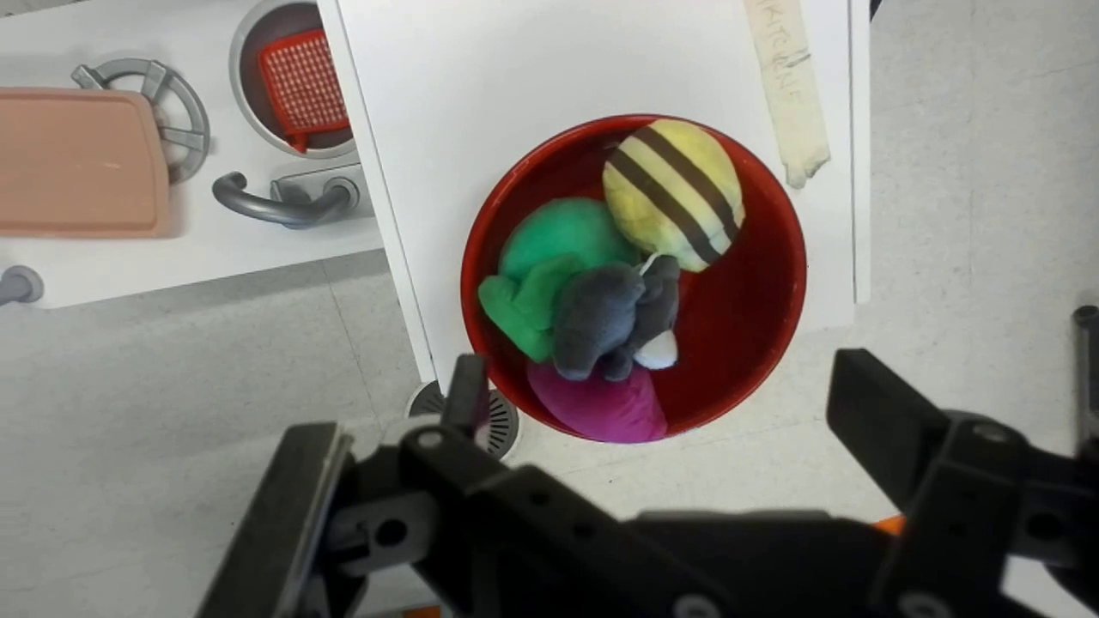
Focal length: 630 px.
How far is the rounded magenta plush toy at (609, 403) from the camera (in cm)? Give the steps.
Actual size ~ 5.6 cm
Edges: (540, 402), (660, 404)
Size in pixels = sqrt((660 - 540)**2 + (404 - 402)**2) = 120 px
Depth = focal length * actual size / size in pixels = 630 * 5.6 / 120 = 29.4 cm
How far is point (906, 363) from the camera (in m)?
1.265
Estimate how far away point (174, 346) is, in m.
1.253
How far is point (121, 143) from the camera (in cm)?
65.8
